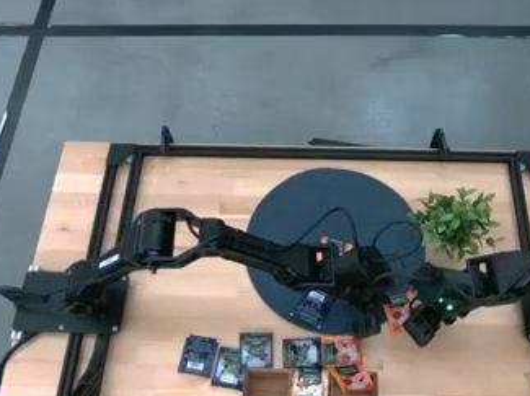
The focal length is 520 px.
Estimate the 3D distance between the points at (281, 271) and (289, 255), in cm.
3.0
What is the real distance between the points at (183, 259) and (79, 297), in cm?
27.5
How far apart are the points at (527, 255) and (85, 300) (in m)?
0.746
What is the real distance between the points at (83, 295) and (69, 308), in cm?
6.0
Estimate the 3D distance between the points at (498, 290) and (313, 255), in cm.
30.6
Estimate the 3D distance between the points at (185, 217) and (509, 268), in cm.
50.6
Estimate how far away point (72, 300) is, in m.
0.915
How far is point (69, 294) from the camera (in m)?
0.916
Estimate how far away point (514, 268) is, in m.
0.804
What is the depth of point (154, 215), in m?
0.760
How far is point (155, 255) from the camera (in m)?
0.748
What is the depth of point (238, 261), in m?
0.812
